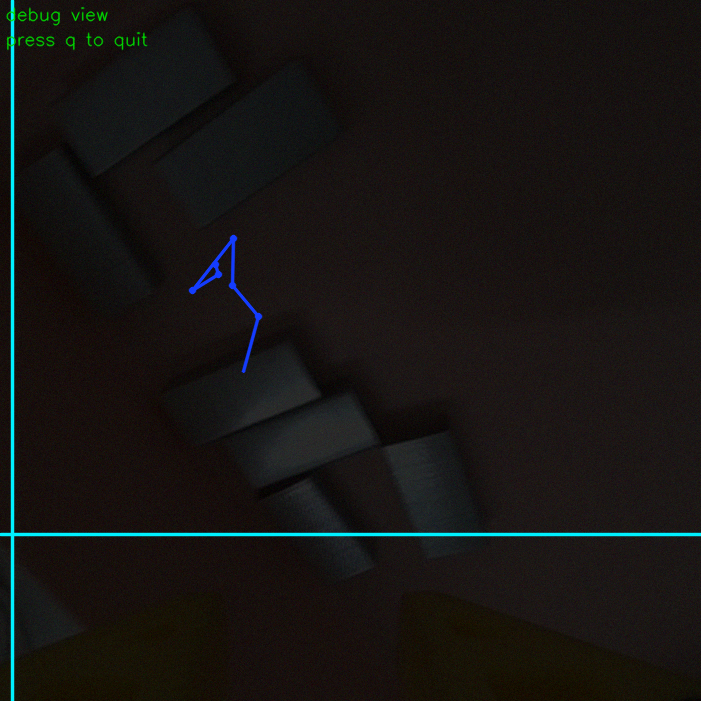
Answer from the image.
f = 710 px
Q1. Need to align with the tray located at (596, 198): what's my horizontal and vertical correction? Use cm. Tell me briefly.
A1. Translate 4.5 cm to the right and 4.7 cm up.

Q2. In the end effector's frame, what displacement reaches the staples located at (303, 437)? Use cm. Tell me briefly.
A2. Go 0.1 cm to the left, 0.2 cm up and 4.4 cm forward.

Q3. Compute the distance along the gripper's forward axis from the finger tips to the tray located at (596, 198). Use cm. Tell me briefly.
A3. Around 4.2 cm to go.

